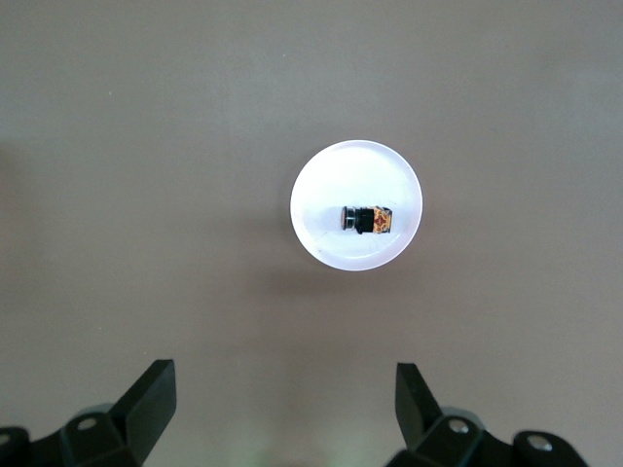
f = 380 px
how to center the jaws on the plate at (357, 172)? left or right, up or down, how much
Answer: About 7.6 cm right and 10.4 cm up.
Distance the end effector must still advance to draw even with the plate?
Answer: 38.1 cm along the approach axis.
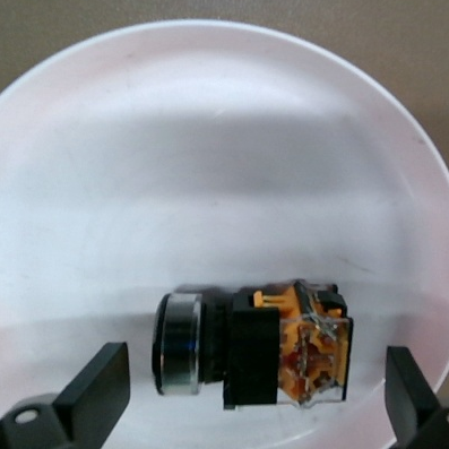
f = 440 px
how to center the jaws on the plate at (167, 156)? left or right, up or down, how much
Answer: About 3.2 cm left and 7.5 cm up.
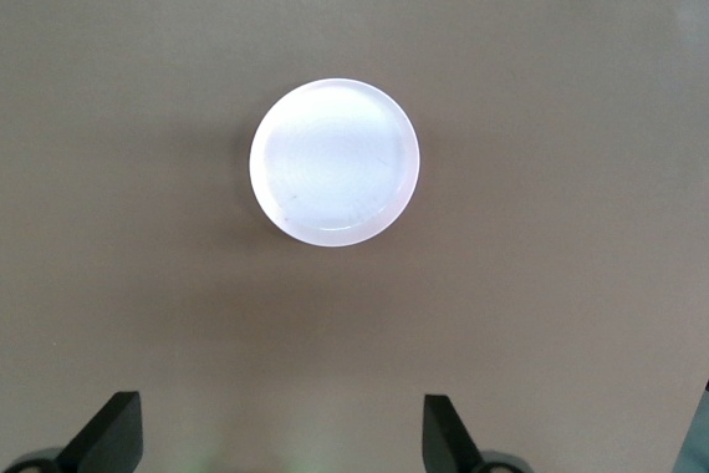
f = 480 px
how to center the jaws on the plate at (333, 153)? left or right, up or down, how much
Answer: About 3.1 cm right and 10.1 cm up.
